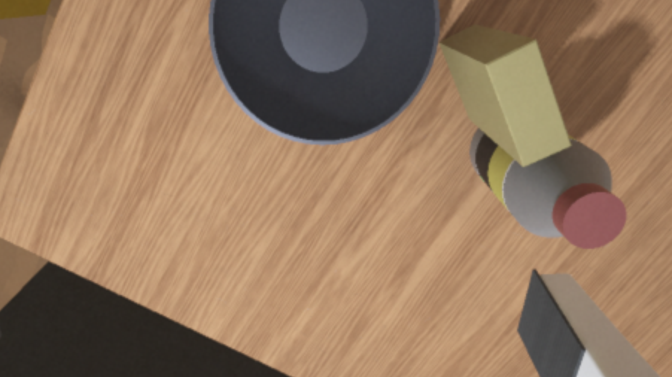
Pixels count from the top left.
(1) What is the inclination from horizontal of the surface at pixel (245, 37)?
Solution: about 51°
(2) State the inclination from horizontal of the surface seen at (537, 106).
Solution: about 0°
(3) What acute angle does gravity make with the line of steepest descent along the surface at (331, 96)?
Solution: about 43°
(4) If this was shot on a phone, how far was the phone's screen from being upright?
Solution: about 70°
